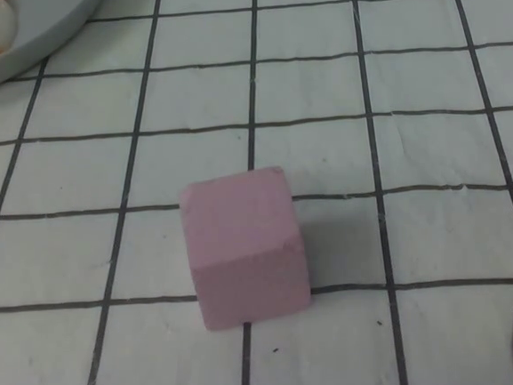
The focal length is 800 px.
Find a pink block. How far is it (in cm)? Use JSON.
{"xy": [239, 219], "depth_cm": 24.7}
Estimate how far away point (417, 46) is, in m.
0.359
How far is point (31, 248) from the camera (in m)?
0.295
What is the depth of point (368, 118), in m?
0.329
